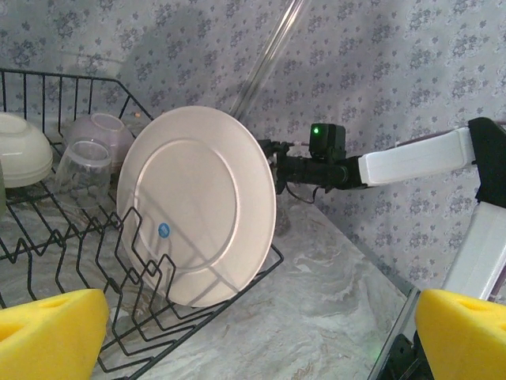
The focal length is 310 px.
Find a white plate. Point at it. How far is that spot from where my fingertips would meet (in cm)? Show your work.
Where the fingertips would meet: at (261, 307), depth ≈ 9.3 cm
White plate: at (195, 177), depth ≈ 38.2 cm
Forward = object depth - fingertip depth = 38.2 - 9.3 = 28.9 cm
Right of the fingertips ≈ -7.6 cm
Down from the fingertips ≈ -5.1 cm
Total distance = √(forward² + right² + down²) = √(28.9² + (-7.6)² + (-5.1)²) = 30.3 cm
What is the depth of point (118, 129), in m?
0.506
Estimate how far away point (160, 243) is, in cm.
40.9
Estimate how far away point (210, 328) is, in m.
0.432
